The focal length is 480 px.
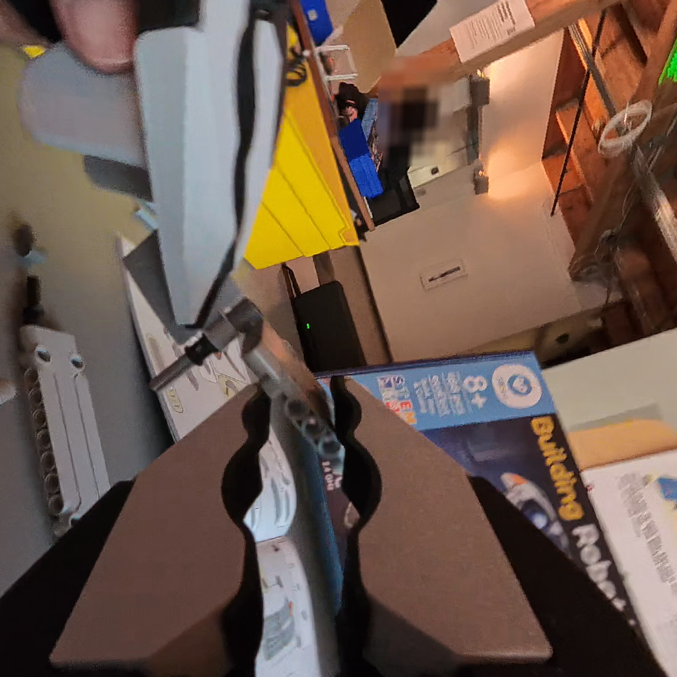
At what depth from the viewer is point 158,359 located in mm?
251

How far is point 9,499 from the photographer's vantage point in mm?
143

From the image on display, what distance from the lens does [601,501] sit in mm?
461

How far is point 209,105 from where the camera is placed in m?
0.121

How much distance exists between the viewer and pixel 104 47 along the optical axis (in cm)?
12.4

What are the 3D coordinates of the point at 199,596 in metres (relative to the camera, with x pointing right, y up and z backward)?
(-0.021, -0.039, -0.064)

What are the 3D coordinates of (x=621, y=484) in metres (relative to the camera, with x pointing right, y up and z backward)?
(0.279, -0.150, -0.468)

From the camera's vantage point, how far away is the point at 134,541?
74 mm

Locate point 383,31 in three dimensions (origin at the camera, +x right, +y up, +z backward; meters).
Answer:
(0.182, 1.267, -2.358)

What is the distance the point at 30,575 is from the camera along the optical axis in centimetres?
6.6

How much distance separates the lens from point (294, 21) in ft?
8.263

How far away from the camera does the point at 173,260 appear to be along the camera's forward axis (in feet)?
0.411
